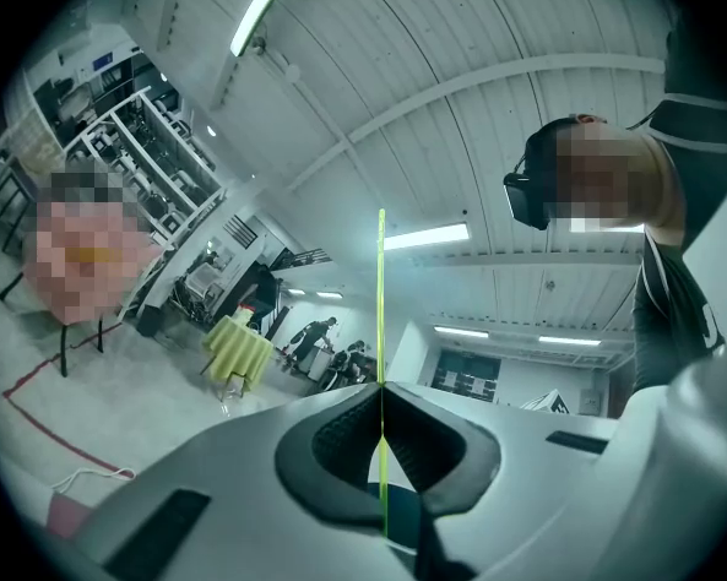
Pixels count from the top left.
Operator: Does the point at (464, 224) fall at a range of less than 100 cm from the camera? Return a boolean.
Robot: false
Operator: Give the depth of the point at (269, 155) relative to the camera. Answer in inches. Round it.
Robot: Looks like 95 in.
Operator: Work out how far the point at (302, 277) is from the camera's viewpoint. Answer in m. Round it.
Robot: The depth is 6.25 m.
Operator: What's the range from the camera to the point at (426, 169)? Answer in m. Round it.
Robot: 1.74 m, roughly.
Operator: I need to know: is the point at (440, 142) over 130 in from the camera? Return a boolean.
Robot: false
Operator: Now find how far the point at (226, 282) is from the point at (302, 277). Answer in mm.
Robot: About 2522 mm, straight-line.
